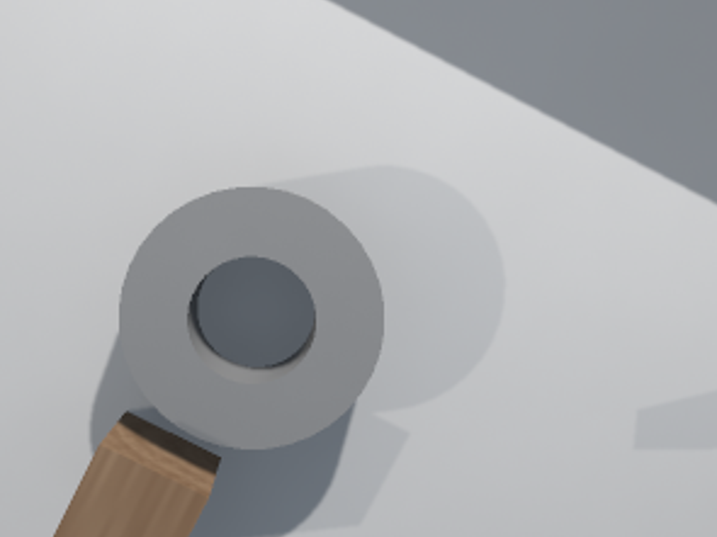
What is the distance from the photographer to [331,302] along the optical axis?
196 millimetres

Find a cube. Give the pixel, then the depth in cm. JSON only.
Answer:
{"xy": [137, 504], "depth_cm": 18.7}

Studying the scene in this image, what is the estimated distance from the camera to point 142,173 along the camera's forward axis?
20.9cm

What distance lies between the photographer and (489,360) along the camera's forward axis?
22.0cm

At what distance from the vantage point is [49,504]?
0.707 feet

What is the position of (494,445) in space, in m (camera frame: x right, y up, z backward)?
(0.037, -0.049, -0.223)

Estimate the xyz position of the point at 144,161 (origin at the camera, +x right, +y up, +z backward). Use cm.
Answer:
(-5.7, 2.8, -20.8)

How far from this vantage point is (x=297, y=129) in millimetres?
210

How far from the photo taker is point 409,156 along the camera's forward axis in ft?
0.700

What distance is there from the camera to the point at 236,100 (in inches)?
8.21

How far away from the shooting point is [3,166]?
0.206m
